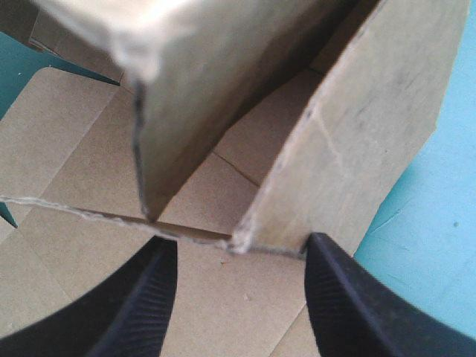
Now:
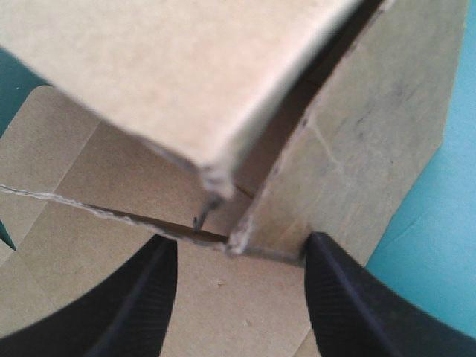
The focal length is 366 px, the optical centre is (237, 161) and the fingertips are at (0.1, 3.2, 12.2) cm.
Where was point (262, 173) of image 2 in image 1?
[264, 165]
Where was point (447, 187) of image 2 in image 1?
[427, 182]
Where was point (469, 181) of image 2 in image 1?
[445, 179]
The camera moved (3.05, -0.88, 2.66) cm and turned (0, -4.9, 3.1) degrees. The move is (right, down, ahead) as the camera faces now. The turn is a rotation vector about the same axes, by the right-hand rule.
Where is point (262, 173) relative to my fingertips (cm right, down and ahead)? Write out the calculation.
Match in image 1: (264, 165)
Lens distortion: small
With the camera's turn undone = (264, 165) rotated by (0, 4.9, -3.1) degrees = (296, 163)
Shift in x = 296 - 262 = 34 px
Pixels from centre = 296 - 237 = 59 px
Depth = (focal length * move right - pixels from centre * move ahead) / shift = (366 * 3.05 - 59 * 2.66) / 34 = (1116.3 - 156.94) / 34 = 959.36 / 34 = 28.2 cm
Right of the camera = (x - centre x) * depth / focal length = (262 - 237) * 28.2 / 366 = 1.9 cm
Down from the camera = (y - centre y) * depth / focal length = (173 - 161) * 28.2 / 366 = 0.9 cm
Offset = (right, down, depth) - fingertips = (1.9, 0.9, 28.2) - (0.1, 3.2, 12.2) = (1.8, -2.3, 16.0) cm
Between the fingers? no
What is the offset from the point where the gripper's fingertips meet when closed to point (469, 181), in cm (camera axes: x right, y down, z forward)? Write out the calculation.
Match in image 1: (445, 179)
Lens distortion: small
With the camera's turn undone = (445, 179) rotated by (0, 4.9, -3.1) degrees = (489, 167)
Shift in x = 489 - 469 = 20 px
Pixels from centre = 489 - 237 = 252 px
Depth = (focal length * move right - pixels from centre * move ahead) / shift = (366 * 3.05 - 252 * 2.66) / 20 = (1116.3 - 670.32) / 20 = 445.98 / 20 = 22.3 cm
Right of the camera: about 14.0 cm
Down from the camera: about 1.3 cm
Offset = (right, down, depth) - fingertips = (14.0, 1.3, 22.3) - (0.1, 3.2, 12.2) = (13.9, -1.9, 10.1) cm
Between the fingers? no
